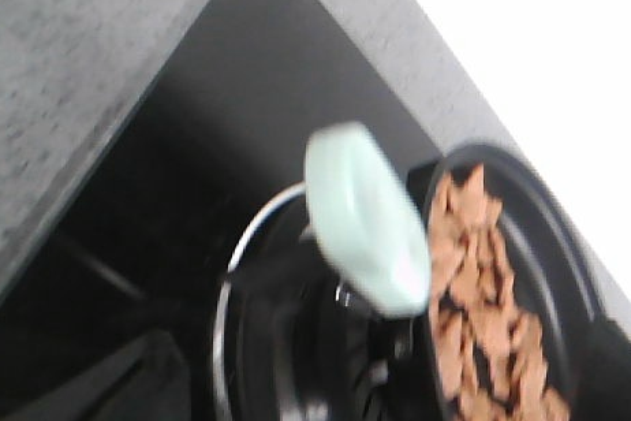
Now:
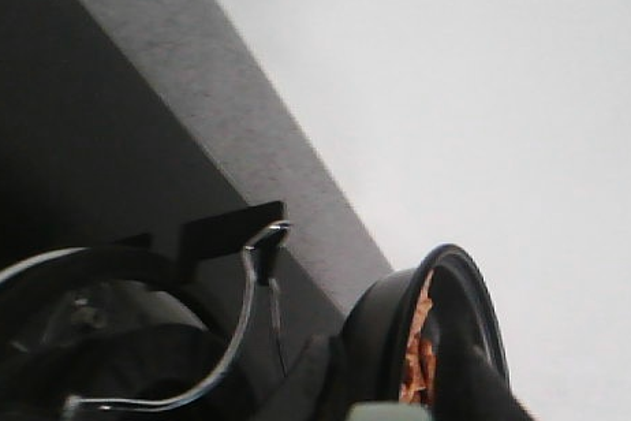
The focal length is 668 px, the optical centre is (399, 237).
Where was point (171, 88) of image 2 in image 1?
[397, 74]
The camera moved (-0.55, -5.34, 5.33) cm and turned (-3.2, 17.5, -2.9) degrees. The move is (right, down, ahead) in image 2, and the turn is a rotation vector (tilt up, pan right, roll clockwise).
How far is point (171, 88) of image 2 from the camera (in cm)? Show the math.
In image 1: (397, 74)
Lens distortion: small
With the camera's turn undone = (397, 74) rotated by (3.2, -17.5, 2.9) degrees = (195, 19)
Disparity in y = 19 - 88 = -69 px
Pixels from centre = 19 - 237 = -218 px
Depth = (focal length · move down - pixels from centre · move ahead) / disparity = (668 · (-5.34) - (-218) · 5.33) / (-69) = (-3567.12 - (-1161.94)) / (-69) = -2405.18 / (-69) = 34.9 cm
